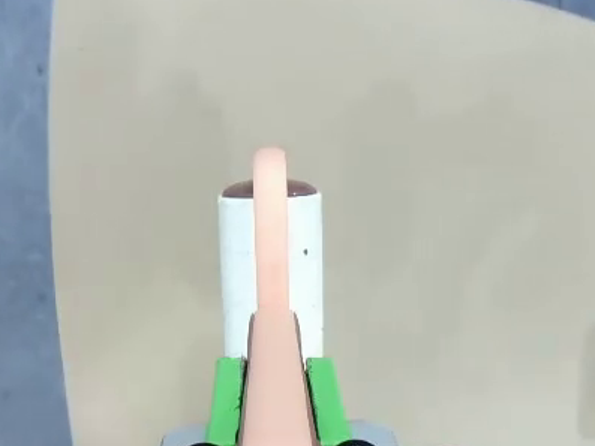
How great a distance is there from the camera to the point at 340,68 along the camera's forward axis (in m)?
0.409

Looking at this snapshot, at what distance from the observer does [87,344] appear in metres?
0.336

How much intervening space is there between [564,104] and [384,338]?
0.301 m

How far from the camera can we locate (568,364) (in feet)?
1.570

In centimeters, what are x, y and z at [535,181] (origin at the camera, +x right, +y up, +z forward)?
(22.1, 3.9, 47.2)

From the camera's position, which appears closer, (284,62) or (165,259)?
(165,259)

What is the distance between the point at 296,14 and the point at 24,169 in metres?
0.928

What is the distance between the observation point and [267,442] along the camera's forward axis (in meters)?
0.110

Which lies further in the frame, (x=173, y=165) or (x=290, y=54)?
(x=290, y=54)

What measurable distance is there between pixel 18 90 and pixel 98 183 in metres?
0.951

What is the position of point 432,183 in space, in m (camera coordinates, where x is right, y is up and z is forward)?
(0.109, 0.032, 0.431)

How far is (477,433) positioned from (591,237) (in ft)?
0.745

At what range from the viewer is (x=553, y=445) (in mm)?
469

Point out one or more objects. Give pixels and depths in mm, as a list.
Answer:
- lint roller (272, 255): 169 mm

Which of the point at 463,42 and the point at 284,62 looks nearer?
the point at 284,62

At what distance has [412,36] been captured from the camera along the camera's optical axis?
1.422 ft

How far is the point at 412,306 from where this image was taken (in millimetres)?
419

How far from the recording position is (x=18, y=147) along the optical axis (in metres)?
1.101
